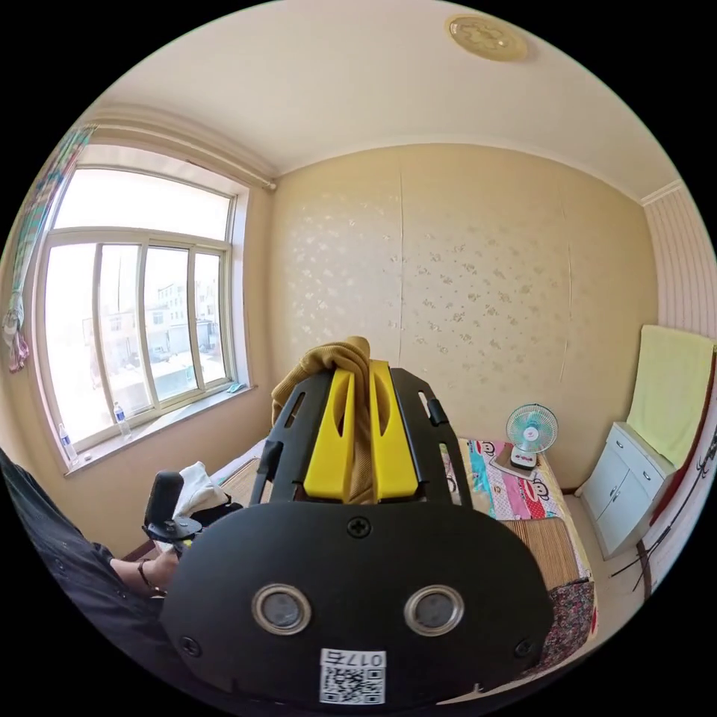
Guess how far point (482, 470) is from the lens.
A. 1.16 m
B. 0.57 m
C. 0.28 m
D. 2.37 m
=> A
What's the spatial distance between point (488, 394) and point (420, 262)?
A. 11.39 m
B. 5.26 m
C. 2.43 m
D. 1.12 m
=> D
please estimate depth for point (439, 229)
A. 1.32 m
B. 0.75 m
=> A
